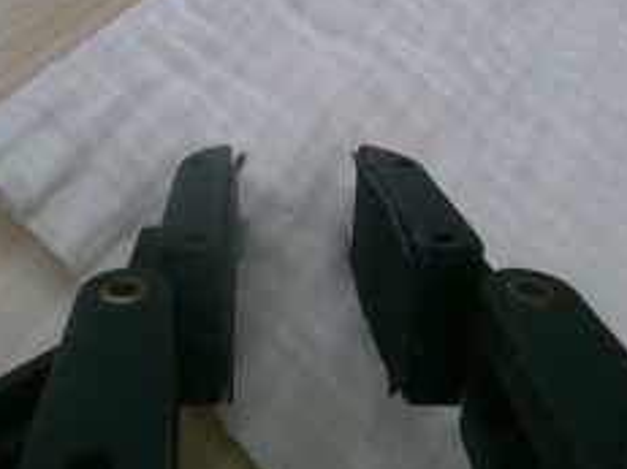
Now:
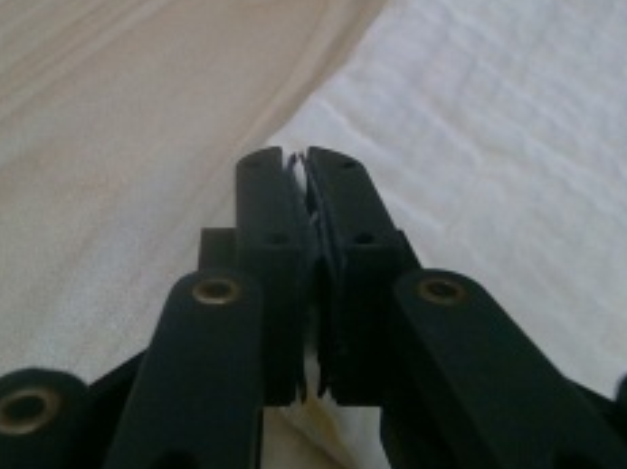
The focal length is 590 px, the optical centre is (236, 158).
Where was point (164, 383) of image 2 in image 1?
on the gripper
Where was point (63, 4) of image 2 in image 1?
out of view
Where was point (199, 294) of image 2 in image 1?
on the gripper
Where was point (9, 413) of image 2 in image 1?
on the gripper
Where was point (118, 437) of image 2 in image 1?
on the gripper
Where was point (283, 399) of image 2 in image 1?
on the gripper
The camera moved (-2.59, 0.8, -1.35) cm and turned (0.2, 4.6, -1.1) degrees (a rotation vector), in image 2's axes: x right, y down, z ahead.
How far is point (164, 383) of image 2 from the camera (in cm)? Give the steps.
In image 1: it moves with the camera, so can't triangulate
Depth by eye: about 5.7 cm
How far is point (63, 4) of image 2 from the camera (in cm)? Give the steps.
In image 1: out of view, so can't triangulate
Depth by eye: about 14.1 cm
